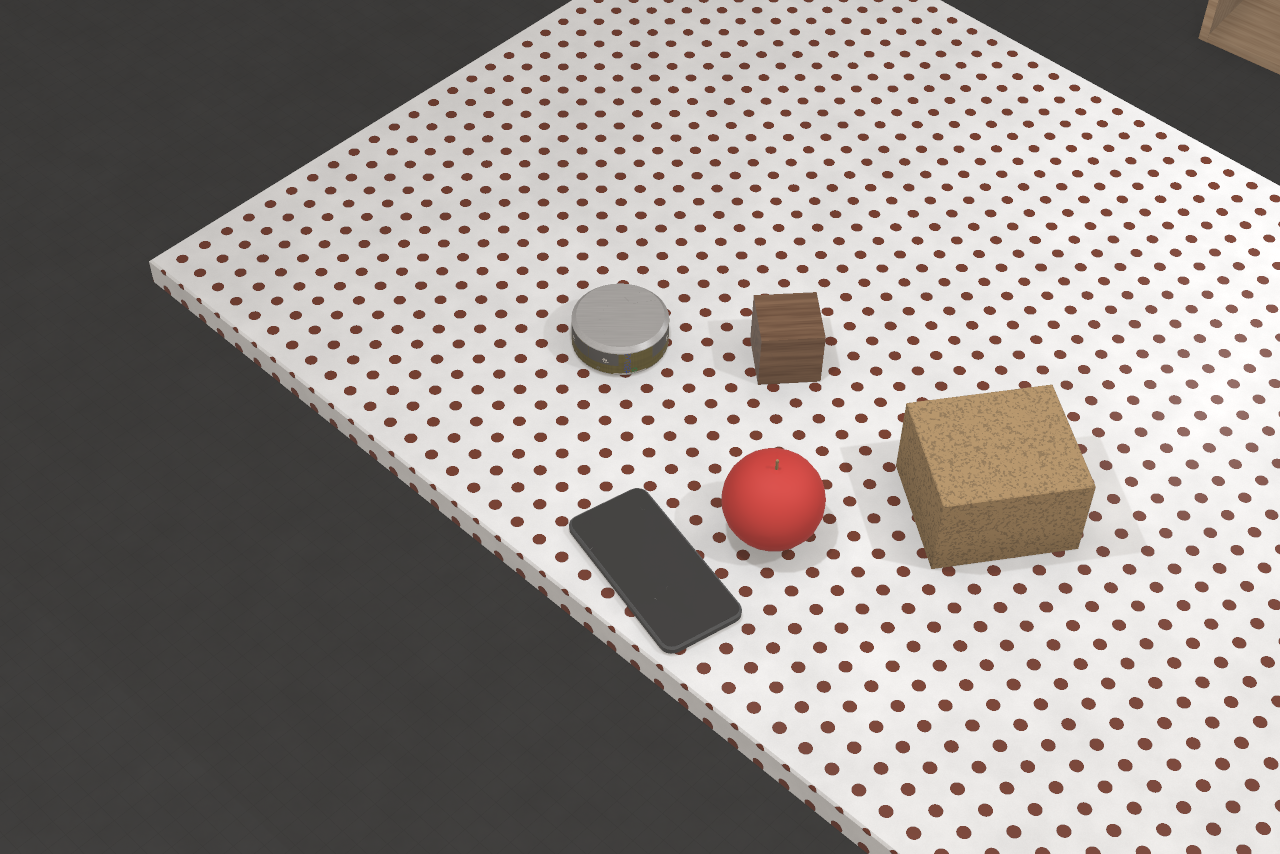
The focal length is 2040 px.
Q: Taking 2.4 m as the threshold, is the box at (993, 476) beyond it from the camera?
A: no
Q: Straight-line distance, the box at (993, 476) to the cube at (787, 338)?
A: 0.23 m
Q: What's the depth of the cube at (787, 338) in this frame?
A: 1.72 m
